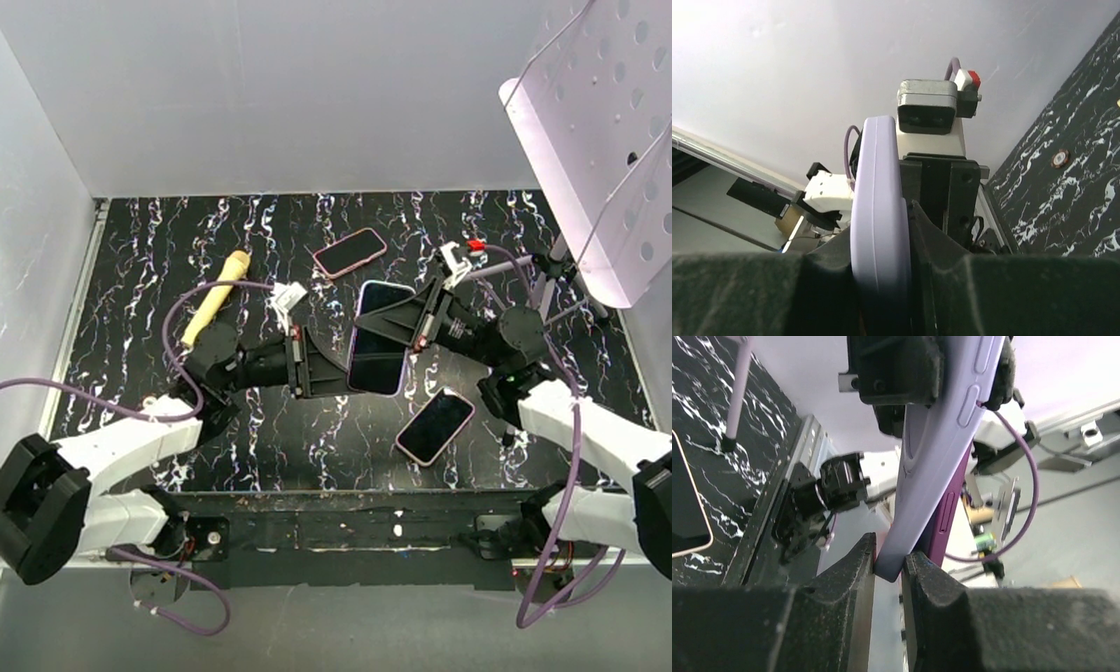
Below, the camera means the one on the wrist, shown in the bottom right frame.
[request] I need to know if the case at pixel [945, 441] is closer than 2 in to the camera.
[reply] no
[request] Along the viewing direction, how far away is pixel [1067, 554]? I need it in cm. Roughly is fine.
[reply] 242 cm
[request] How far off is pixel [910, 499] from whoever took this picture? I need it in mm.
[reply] 102 mm
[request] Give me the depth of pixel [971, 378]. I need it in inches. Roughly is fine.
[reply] 3 in
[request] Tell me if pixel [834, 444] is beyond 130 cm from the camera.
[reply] no
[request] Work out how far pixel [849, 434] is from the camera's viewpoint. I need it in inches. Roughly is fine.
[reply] 29 in
